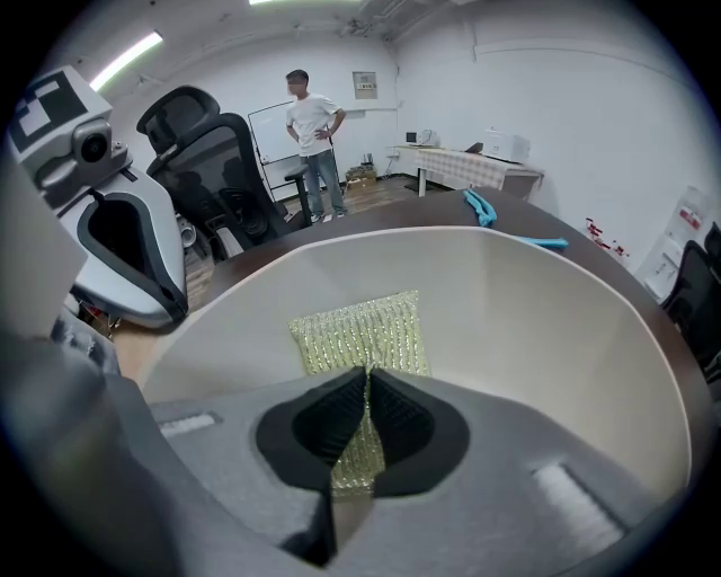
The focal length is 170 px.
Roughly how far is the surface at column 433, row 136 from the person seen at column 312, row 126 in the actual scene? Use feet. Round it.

7 ft

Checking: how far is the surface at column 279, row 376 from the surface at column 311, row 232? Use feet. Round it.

1 ft

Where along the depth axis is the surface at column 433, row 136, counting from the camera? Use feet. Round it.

7 ft

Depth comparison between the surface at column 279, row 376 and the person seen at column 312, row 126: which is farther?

the person seen at column 312, row 126

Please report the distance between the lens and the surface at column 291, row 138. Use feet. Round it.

7 ft

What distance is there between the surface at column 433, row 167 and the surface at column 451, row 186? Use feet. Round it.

4 ft

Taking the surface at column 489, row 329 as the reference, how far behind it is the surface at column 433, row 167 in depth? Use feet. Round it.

5 ft

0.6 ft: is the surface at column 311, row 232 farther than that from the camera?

yep

